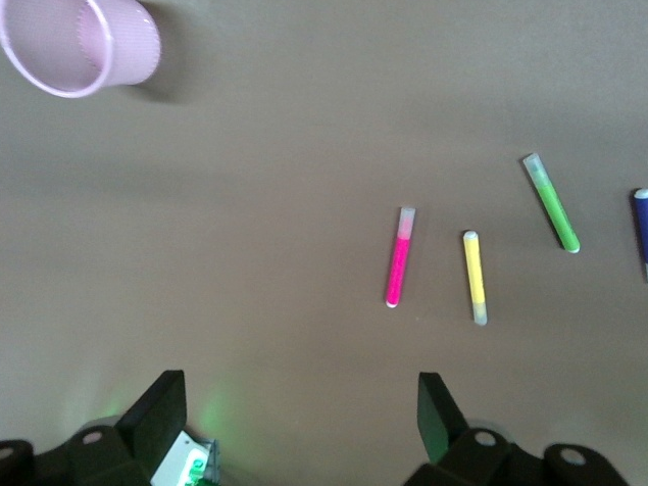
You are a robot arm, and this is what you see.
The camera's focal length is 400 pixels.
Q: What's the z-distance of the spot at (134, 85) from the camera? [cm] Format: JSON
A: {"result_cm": 41.1}
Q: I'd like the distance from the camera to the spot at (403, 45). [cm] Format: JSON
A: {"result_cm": 37.9}
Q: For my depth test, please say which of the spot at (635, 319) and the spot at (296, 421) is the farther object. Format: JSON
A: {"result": "spot at (296, 421)"}
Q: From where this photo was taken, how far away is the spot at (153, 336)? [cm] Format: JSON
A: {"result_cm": 55.9}
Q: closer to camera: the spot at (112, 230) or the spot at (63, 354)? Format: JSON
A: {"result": "spot at (112, 230)"}
